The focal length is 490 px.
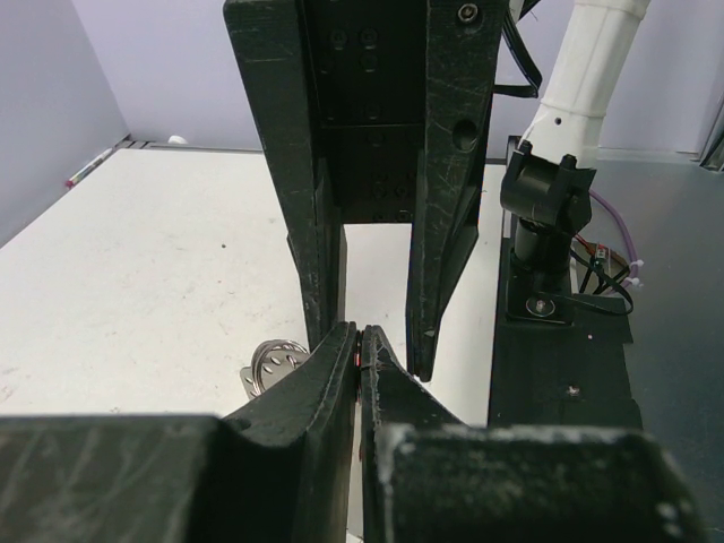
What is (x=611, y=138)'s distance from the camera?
75.2 centimetres

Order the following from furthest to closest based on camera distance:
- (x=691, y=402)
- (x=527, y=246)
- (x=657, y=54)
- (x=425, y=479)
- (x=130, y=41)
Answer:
(x=130, y=41) > (x=657, y=54) > (x=527, y=246) > (x=691, y=402) > (x=425, y=479)

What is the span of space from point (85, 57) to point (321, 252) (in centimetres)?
94.5

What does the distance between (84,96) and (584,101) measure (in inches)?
33.40

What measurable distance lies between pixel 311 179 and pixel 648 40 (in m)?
0.701

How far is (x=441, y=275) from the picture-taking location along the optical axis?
0.519 feet

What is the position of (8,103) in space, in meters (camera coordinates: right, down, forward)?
(-0.538, -0.256, 0.758)

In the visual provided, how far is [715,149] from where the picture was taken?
68.8 centimetres

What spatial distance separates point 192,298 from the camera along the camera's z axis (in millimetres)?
604

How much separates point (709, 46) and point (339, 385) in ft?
2.576

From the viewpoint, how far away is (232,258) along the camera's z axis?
0.654 metres

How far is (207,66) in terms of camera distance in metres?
0.858

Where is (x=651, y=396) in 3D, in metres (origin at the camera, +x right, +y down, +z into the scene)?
(0.267, 0.116, 0.440)

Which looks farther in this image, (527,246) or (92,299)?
(92,299)

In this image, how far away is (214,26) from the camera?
31.76 inches

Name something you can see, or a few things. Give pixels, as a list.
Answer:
- keyring [274, 364]

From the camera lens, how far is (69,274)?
0.661 m

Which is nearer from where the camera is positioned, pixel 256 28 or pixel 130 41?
pixel 256 28
